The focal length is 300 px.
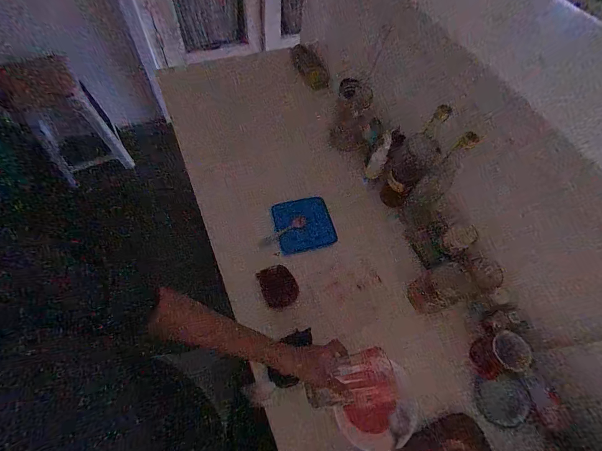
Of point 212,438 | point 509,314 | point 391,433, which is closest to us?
point 212,438

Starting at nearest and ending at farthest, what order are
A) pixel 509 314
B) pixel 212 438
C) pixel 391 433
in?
pixel 212 438
pixel 391 433
pixel 509 314

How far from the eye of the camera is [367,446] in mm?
484

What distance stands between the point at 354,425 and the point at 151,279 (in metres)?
0.410

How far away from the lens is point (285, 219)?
71.0 cm

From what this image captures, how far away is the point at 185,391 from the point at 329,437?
0.256m

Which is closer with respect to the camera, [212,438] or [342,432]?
[212,438]

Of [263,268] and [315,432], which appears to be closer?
[315,432]

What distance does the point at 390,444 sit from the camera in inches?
18.92

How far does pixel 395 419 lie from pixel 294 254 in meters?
0.368

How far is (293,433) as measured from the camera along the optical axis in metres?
0.505

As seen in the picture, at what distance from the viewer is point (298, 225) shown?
0.715 meters

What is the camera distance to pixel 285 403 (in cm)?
52.3

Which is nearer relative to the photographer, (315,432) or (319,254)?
(315,432)

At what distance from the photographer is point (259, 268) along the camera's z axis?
67.6 cm

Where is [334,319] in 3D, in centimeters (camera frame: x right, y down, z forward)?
(7.8, 21.9, 68.7)

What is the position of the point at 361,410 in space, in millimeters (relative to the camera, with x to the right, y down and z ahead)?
(104, 318, 508)

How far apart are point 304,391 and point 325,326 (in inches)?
6.66

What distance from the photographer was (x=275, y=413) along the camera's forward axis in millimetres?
513

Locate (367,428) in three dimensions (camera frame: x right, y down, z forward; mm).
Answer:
(112, 340, 495)

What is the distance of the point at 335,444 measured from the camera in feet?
1.625

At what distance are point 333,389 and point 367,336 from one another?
0.546 ft

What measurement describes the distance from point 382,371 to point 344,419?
0.103 m
